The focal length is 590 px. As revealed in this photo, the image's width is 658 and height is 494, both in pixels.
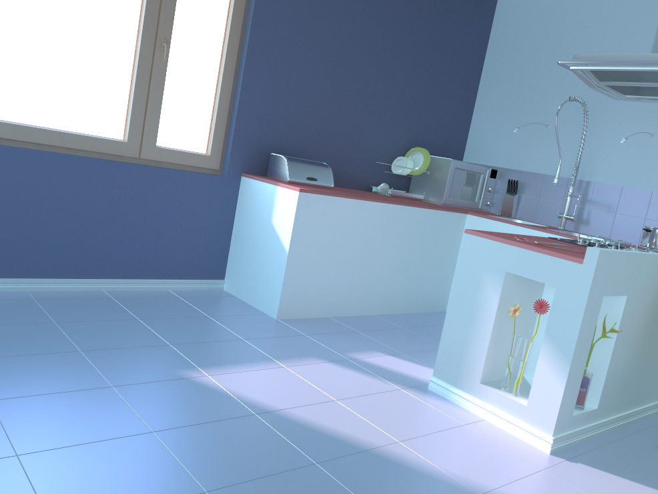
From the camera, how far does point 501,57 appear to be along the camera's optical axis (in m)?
4.78

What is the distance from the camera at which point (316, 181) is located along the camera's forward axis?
12.0 ft

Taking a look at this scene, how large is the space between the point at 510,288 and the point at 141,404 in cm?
153

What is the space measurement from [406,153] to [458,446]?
9.19 ft

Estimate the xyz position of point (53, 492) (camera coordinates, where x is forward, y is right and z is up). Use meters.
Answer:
(1.49, -0.69, -0.62)

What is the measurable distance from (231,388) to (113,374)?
45 centimetres

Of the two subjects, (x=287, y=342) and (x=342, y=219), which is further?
(x=342, y=219)

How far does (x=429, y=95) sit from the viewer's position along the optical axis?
4.58m

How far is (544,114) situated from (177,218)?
2.85 metres

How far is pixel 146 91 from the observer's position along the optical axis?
322 cm

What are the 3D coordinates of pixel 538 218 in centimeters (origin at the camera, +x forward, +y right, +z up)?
(447, 158, 21)

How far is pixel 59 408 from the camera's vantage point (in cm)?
191

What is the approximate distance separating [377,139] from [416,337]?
5.14 ft

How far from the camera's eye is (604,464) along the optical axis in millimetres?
2253

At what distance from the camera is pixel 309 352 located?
114 inches

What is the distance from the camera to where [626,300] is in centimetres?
241

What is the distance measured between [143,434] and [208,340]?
96cm

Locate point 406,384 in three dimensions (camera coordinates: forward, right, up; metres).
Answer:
(2.71, 0.36, -0.63)

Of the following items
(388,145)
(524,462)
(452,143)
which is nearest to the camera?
(524,462)

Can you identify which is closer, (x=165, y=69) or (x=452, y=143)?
(x=165, y=69)

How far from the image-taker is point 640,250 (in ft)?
9.45

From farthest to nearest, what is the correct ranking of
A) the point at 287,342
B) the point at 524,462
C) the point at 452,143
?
the point at 452,143 > the point at 287,342 > the point at 524,462

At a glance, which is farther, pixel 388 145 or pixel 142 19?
pixel 388 145
